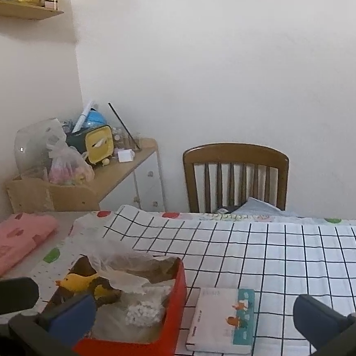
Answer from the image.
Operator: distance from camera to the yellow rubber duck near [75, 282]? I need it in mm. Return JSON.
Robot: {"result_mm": 420}
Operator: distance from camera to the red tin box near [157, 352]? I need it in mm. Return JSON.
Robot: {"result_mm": 304}
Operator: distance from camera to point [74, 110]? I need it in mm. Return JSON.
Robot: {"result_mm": 1333}
